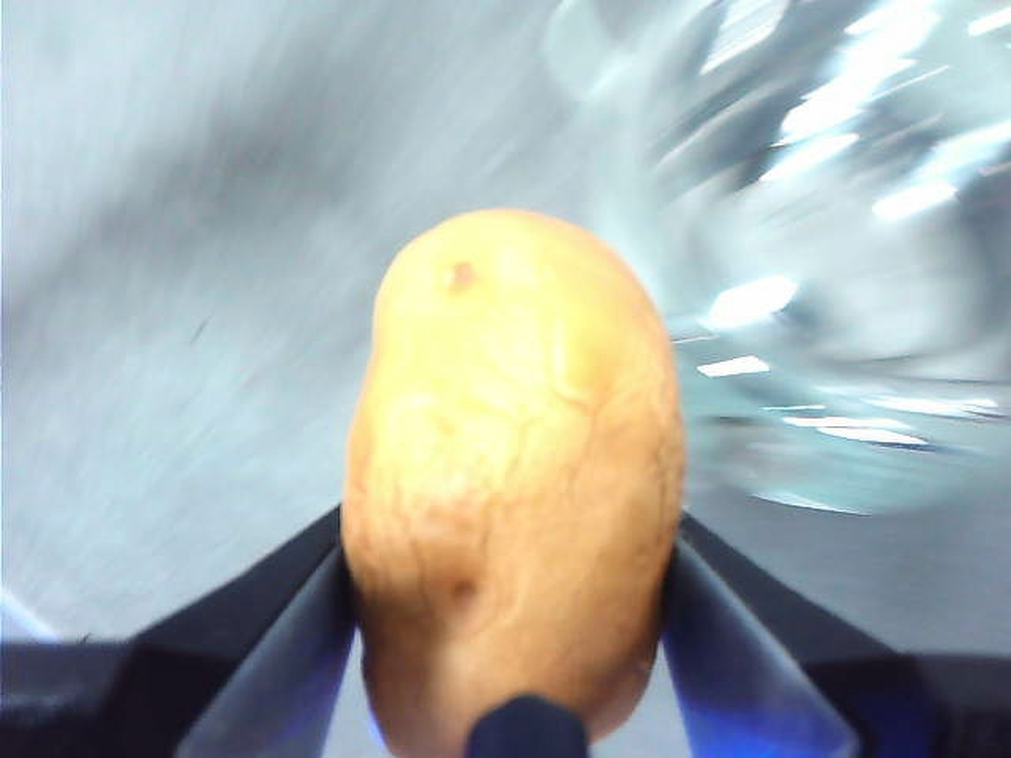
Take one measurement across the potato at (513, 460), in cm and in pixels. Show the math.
Real span ≈ 6.6 cm
Opposite edges: (513, 210), (513, 695)
Span in the image = 695 - 210 = 485 px
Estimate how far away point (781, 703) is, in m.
0.083
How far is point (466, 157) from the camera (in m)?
0.422
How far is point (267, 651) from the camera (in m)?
0.083
